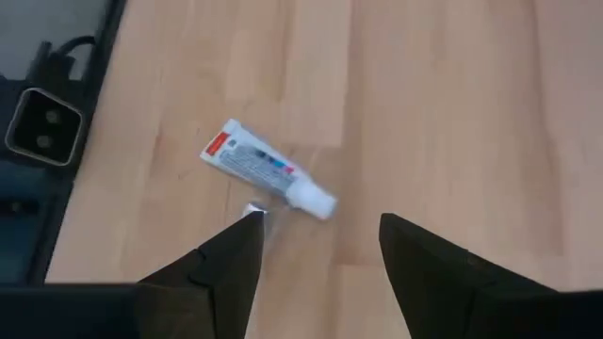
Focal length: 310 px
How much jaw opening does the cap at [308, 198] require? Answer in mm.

17 mm

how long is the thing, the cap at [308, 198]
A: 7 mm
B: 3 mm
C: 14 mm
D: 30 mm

D: 30 mm

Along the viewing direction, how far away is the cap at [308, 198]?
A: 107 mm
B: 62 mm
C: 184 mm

C: 184 mm

